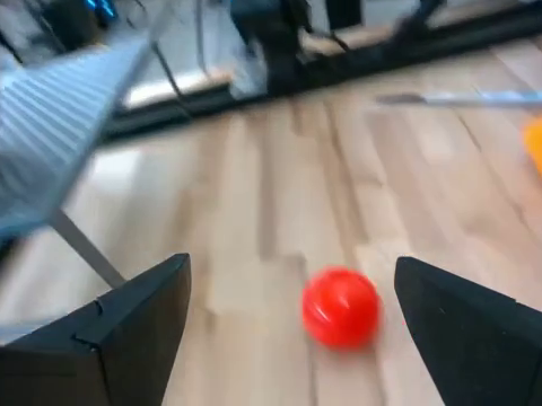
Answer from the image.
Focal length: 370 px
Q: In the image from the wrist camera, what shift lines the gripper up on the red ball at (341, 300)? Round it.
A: 4 centimetres right, then 8 centimetres down
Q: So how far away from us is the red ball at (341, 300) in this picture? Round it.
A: 24 centimetres
